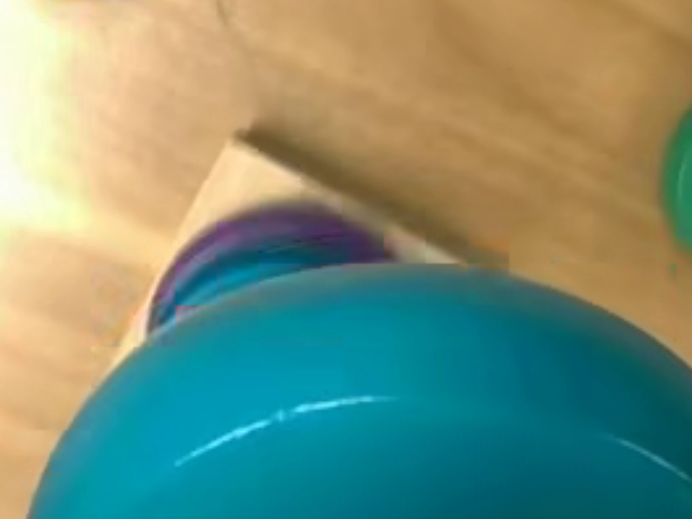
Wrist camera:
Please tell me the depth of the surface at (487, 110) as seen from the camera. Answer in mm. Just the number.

296

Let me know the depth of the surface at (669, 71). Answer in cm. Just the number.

29.0

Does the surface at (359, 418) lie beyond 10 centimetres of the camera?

No.

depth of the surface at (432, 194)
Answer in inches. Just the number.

12.0

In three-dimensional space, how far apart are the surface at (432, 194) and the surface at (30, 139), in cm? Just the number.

12.1

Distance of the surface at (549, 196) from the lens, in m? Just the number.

0.302

